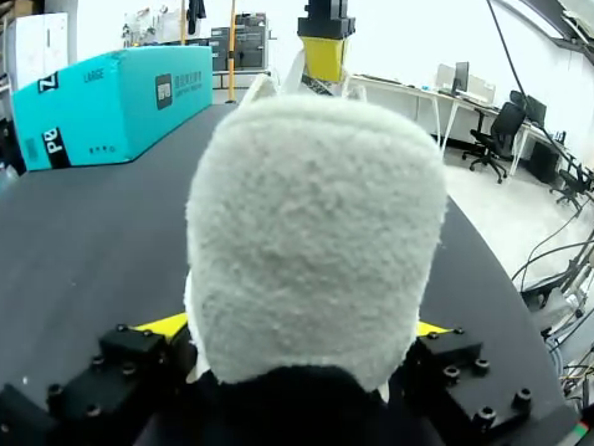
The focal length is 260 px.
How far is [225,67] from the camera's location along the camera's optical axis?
2274 millimetres

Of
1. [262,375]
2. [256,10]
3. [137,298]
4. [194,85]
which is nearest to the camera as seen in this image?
[262,375]

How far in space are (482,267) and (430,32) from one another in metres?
3.456

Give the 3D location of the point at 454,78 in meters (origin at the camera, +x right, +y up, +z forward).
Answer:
(1.905, 1.725, 2.377)

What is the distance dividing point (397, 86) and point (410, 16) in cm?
112.0

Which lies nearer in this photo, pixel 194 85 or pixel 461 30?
pixel 194 85

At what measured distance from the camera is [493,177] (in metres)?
2.490

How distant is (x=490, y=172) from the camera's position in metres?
2.599

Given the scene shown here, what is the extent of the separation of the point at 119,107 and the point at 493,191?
2.966m

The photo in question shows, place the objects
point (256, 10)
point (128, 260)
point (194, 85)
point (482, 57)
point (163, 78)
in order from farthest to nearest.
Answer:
point (482, 57) → point (256, 10) → point (194, 85) → point (163, 78) → point (128, 260)

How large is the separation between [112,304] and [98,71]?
11.29 inches

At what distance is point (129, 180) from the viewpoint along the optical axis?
256 mm

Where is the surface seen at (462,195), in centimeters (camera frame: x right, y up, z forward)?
(146.0, 24.0, 196.3)

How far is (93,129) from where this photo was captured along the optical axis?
0.260 m

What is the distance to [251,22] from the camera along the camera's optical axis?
79.40 inches

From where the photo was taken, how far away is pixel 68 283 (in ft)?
0.433

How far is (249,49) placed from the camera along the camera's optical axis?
2184 mm

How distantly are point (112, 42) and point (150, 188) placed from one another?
12.336 ft

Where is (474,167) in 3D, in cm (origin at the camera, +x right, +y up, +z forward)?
(204.1, 64.0, 246.4)

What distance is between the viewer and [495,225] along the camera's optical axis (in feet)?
5.389

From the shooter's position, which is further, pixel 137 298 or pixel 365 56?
pixel 365 56

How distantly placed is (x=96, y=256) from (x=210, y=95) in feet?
1.827

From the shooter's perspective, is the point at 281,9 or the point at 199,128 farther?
the point at 281,9
